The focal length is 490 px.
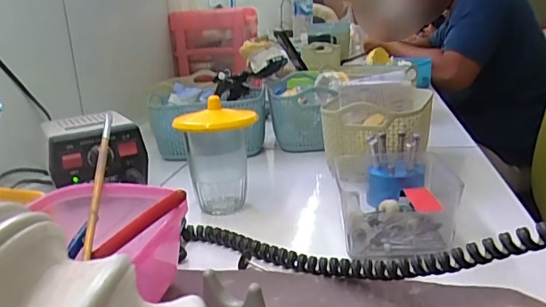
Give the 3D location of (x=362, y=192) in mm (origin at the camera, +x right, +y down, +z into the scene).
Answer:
(88, 38, 485)

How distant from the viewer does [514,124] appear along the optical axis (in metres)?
1.34

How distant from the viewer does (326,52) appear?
1.48 m

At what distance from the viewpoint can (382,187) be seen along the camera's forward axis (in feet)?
1.57

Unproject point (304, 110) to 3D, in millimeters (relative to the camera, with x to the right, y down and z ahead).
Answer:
(43, -59, 679)

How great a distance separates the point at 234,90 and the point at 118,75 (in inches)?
28.90

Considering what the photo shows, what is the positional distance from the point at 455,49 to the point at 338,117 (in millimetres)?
793

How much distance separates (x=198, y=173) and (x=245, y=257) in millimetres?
152

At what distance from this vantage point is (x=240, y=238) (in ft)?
1.39

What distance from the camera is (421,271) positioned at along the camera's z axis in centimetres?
31.9

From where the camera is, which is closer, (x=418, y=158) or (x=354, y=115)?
(x=418, y=158)

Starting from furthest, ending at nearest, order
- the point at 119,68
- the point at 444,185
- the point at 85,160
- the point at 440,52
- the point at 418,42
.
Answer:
the point at 418,42 → the point at 119,68 → the point at 440,52 → the point at 85,160 → the point at 444,185

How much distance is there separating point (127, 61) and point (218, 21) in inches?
13.34

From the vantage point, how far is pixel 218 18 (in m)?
1.10

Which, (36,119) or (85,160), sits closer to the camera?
(85,160)

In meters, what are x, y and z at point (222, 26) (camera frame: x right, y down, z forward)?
(-0.114, -0.287, 1.112)

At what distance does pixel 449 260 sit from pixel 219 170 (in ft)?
0.90

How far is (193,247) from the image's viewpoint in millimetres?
438

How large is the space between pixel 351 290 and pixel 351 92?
0.864 ft

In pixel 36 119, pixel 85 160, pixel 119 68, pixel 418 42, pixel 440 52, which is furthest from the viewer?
pixel 418 42

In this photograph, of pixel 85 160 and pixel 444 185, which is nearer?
pixel 444 185

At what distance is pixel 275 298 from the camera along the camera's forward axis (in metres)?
0.35

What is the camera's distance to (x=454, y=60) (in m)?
1.18
